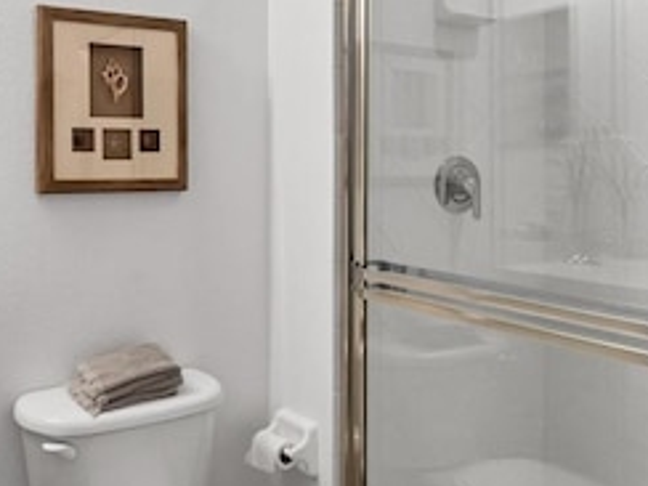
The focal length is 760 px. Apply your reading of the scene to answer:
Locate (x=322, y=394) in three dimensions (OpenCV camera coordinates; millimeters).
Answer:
(-17, 362, 1916)

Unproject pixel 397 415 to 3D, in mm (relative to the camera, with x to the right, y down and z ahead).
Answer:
(154, 394, 1864)

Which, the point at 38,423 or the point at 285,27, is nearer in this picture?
the point at 38,423

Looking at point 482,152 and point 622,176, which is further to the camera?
point 482,152

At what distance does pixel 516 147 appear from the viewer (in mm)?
1653

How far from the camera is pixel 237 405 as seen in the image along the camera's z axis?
2.03 meters

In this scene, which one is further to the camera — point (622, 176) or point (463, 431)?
point (463, 431)

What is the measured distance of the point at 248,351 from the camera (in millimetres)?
2037

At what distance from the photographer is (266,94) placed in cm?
202

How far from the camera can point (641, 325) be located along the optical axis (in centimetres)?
137

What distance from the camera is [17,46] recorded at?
1.62 meters

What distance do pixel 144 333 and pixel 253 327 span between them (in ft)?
1.03

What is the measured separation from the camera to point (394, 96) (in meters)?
1.80

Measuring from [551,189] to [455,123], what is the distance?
272 millimetres

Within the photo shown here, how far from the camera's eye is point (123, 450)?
1.57 m

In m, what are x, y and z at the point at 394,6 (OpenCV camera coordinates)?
(0.15, -0.55, 1.78)

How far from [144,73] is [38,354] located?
712mm

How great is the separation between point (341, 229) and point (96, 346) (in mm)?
649

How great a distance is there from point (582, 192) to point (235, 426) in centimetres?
105

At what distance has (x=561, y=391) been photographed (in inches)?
65.0

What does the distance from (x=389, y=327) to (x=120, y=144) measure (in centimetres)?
76
